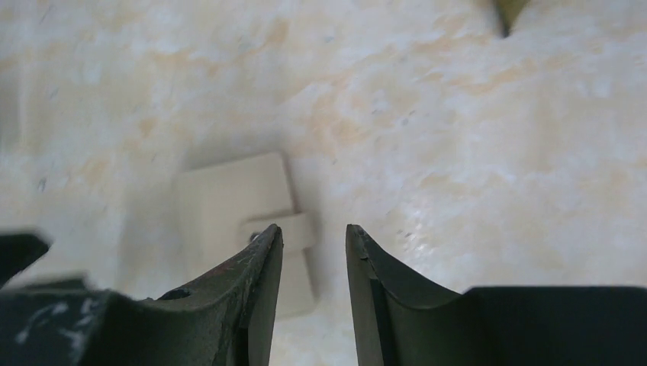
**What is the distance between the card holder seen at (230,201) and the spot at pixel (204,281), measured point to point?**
5in

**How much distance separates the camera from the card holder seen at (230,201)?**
8in

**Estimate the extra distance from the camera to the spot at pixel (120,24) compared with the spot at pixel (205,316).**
7in

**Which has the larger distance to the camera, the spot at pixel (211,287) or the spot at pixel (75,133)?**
the spot at pixel (75,133)

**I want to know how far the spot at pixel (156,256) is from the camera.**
9in

